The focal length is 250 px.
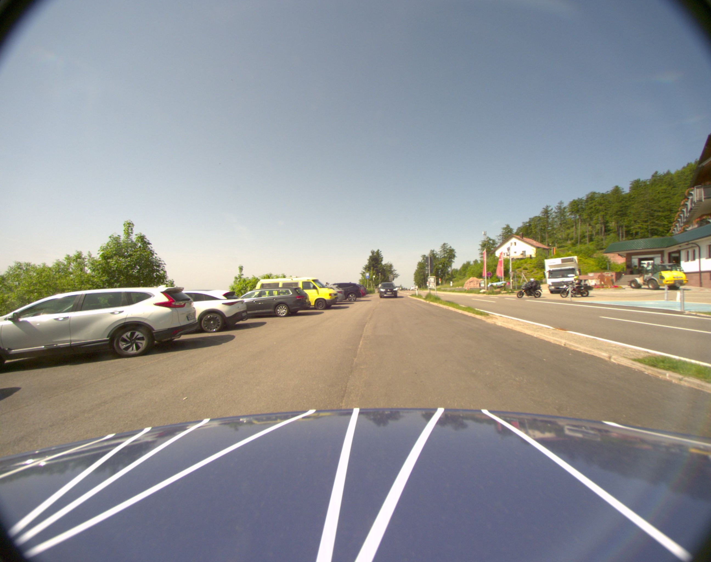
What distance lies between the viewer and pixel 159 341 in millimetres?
5922

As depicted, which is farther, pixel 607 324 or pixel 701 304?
pixel 701 304

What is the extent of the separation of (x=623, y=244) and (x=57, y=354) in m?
48.3

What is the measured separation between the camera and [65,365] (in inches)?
241

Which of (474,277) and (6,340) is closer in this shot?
(6,340)

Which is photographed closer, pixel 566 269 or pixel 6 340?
pixel 6 340

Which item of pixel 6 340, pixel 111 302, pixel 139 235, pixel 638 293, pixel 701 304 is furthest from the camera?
pixel 638 293

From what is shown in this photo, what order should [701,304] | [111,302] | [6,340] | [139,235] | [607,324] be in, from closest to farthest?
[6,340]
[111,302]
[607,324]
[139,235]
[701,304]

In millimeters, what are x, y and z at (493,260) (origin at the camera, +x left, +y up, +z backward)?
(-30287, 5231, -55470)

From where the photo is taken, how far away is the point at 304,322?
10680 millimetres

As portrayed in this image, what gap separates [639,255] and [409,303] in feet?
118

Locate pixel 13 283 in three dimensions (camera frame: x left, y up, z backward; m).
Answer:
(13.73, 0.02, -9.97)

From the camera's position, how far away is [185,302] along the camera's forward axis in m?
7.00

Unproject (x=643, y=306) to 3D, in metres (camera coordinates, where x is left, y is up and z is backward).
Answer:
(-16.54, -1.33, -14.39)

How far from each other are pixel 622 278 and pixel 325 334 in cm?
4221

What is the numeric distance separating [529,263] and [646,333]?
64.7m

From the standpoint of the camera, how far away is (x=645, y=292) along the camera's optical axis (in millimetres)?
22653

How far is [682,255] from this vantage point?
2681 cm

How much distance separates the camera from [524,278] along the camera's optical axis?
182ft

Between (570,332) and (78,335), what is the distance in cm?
1262

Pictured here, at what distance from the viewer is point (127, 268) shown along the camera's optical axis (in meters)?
11.6

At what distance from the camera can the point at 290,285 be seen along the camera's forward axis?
1642cm

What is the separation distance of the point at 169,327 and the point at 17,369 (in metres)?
3.77
